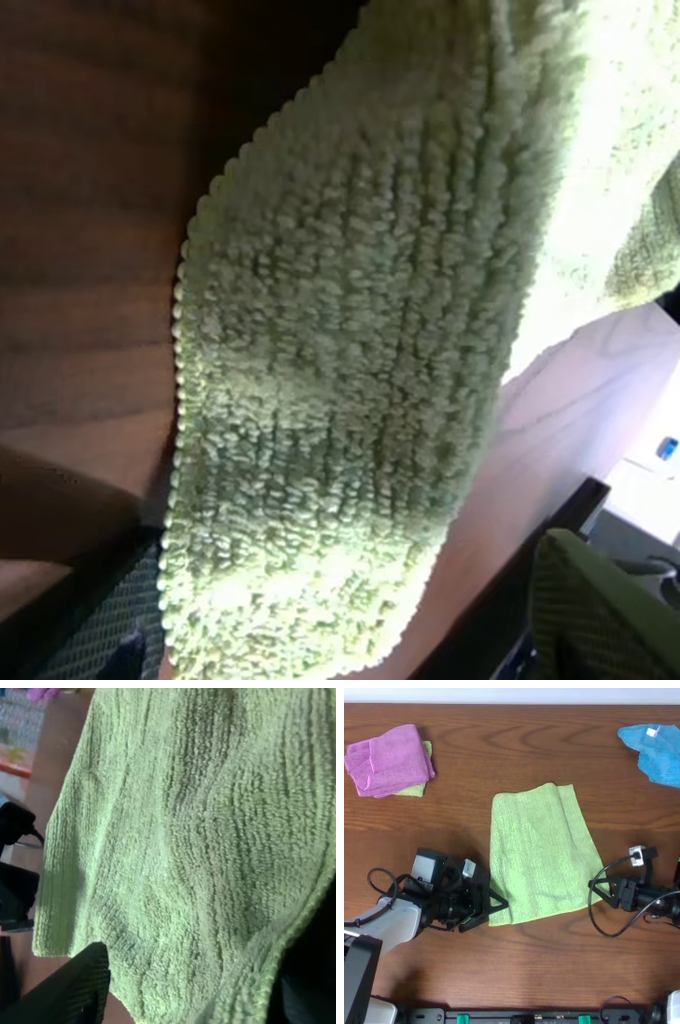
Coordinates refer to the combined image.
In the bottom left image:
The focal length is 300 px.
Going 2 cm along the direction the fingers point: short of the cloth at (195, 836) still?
yep
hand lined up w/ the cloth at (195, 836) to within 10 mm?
nope
